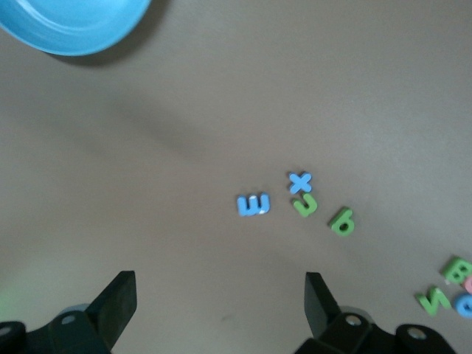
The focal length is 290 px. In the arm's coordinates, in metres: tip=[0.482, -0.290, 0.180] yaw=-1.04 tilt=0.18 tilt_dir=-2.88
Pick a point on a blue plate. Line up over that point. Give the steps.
Blue plate: at (74, 26)
Spot straight below the gripper: (237, 191)
Offset right in the image ≈ -0.166 m
Offset up in the image ≈ 0.184 m
Image right, in the arm's axes = (cos(yaw), sin(yaw)) = (cos(-1.04), sin(-1.04)) = (0.506, -0.862)
Image up, in the arm's axes = (-sin(yaw), cos(yaw)) = (0.862, 0.506)
Move = offset right × image right + offset up × image up = -0.166 × (0.506, -0.862) + 0.184 × (0.862, 0.506) = (0.075, 0.236) m
New position = tip + move = (0.482, -0.290) + (0.075, 0.236) = (0.557, -0.054) m
Distance to move = √(0.075² + 0.236²) = 0.248 m
Lined up to begin with (within 0.02 m)? 0.248 ≥ 0.02, so no
